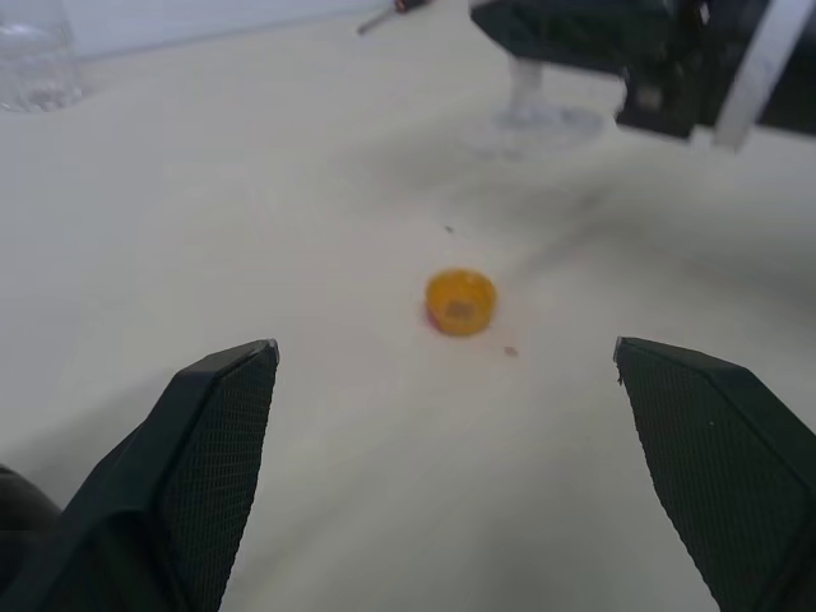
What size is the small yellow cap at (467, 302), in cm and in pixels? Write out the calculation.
Actual span: about 2.9 cm
Edge pixels: (425, 302), (496, 302)
Span in pixels = 496 - 425 = 71 px
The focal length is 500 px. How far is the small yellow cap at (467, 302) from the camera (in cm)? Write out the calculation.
Depth = focal length * actual span / span in pixels = 500 * 2.9 / 71 = 20.4 cm
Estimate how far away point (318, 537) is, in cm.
12.4
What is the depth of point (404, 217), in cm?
26.3
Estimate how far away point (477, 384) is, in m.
0.183
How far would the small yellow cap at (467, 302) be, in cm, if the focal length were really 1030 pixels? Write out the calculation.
Depth = focal length * actual span / span in pixels = 1030 * 2.9 / 71 = 42.1 cm
